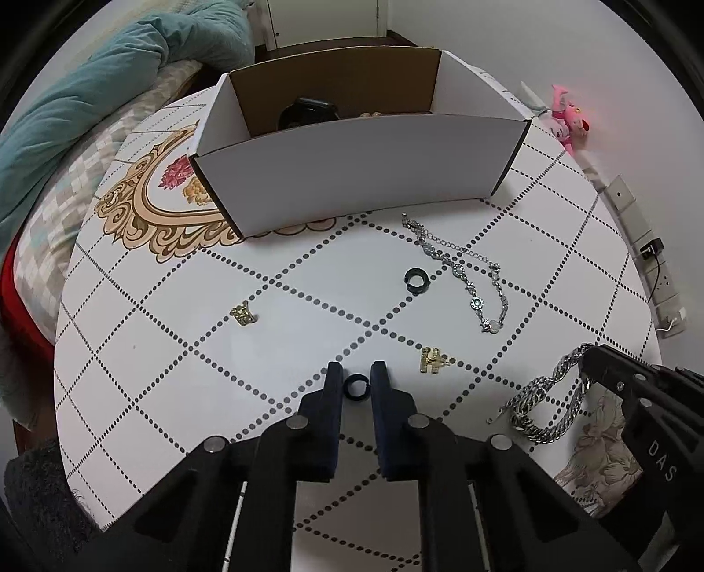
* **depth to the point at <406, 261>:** 0.15 metres
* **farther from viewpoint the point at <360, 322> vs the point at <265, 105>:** the point at <265, 105>
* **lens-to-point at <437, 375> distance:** 0.13 metres
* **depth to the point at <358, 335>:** 0.14 metres
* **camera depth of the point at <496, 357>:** 0.13 metres
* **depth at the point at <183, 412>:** 0.12 metres
